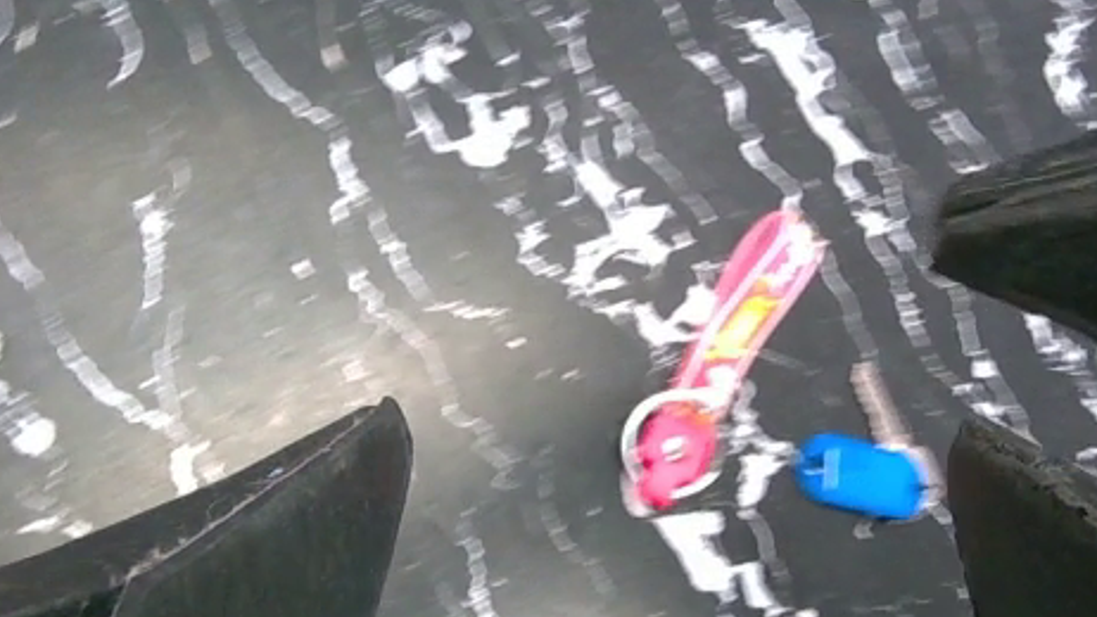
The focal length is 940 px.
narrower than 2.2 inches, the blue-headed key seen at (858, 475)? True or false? true
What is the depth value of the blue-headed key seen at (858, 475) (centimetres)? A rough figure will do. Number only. 30
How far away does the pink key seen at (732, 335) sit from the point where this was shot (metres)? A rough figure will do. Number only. 0.29
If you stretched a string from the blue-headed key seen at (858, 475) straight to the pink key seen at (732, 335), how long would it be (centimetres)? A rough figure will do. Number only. 6
